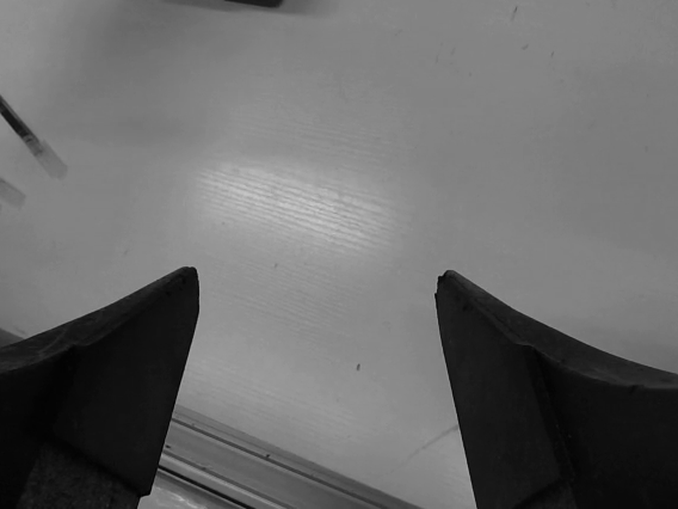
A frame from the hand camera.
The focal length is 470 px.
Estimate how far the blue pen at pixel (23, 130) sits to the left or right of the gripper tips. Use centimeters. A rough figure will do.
Left: 31 centimetres
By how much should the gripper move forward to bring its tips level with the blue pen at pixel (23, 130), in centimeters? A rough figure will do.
Approx. 28 centimetres
